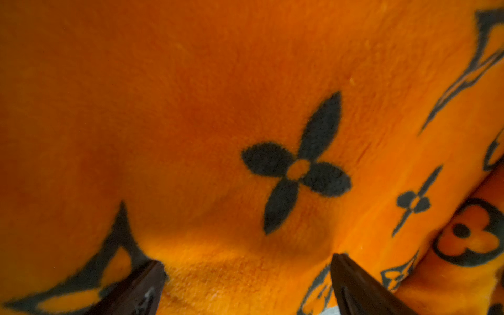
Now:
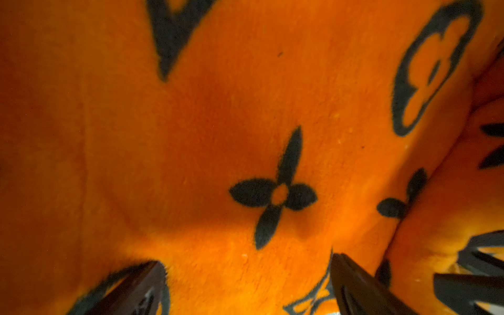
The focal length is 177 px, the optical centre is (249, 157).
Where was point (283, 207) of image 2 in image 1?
moved
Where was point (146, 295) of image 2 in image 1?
on the gripper
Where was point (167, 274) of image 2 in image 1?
moved
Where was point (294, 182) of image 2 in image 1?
moved
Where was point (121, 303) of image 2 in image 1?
on the gripper
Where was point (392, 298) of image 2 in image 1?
on the gripper
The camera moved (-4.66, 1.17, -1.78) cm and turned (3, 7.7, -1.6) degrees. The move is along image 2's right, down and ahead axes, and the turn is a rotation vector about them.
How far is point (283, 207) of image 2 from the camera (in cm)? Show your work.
Match in image 1: it moved, so can't triangulate
Depth by eye ≈ 10.0 cm
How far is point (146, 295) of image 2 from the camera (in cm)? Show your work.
Match in image 1: it moves with the camera, so can't triangulate
Depth by eye ≈ 7.8 cm
